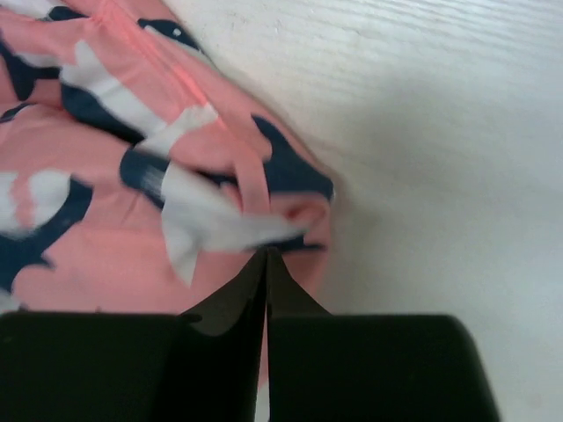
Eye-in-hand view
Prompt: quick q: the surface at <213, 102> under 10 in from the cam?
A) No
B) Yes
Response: B)

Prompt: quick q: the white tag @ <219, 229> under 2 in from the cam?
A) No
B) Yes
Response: A)

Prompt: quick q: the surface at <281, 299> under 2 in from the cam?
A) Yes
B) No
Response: B)

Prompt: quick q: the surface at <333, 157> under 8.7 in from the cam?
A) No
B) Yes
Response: B)

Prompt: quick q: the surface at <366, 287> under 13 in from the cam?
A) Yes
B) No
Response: A)

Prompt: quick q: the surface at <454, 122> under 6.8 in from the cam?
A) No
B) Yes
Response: B)

